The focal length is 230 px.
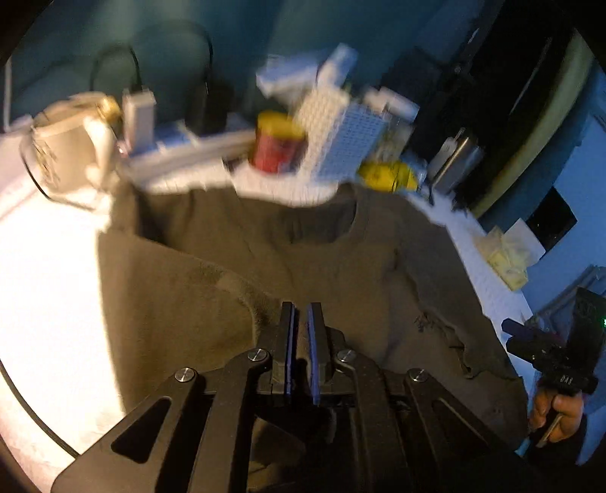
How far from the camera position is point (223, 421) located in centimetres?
4.4

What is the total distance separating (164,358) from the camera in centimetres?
10.7

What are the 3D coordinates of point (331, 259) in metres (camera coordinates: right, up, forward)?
(0.027, -0.010, 0.215)

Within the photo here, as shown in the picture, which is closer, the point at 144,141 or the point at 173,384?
the point at 173,384

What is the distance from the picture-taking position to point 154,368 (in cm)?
10.1

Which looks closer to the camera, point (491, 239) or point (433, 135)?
point (491, 239)

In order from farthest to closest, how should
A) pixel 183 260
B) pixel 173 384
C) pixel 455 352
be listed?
pixel 455 352
pixel 183 260
pixel 173 384

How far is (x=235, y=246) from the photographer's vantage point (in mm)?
182

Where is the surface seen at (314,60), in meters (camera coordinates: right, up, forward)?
(0.015, 0.215, 0.201)

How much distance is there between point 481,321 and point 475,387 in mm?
91

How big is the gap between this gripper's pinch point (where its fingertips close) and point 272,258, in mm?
70

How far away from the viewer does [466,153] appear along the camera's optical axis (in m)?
0.366

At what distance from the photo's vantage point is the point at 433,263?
266mm

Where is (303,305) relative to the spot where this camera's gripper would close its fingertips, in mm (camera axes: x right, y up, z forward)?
(1, -8, 46)

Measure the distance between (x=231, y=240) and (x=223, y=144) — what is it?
0.419 ft

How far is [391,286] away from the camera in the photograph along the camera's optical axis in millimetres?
216

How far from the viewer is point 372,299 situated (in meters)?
0.198

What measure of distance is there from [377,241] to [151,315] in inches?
8.60

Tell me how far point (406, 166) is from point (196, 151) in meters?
0.321

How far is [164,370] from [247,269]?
0.320 ft

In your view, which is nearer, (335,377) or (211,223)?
(335,377)

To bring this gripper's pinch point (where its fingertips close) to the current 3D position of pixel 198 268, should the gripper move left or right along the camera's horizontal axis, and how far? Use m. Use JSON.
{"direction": "left", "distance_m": 0.073}

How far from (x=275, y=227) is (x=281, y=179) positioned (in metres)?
0.091

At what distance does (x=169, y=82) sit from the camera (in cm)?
16.6

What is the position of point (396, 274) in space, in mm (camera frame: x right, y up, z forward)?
(98, -26, 227)

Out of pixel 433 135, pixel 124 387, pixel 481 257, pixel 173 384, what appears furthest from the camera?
pixel 433 135

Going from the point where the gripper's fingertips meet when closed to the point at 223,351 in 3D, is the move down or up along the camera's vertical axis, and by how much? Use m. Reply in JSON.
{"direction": "down", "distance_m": 0.027}
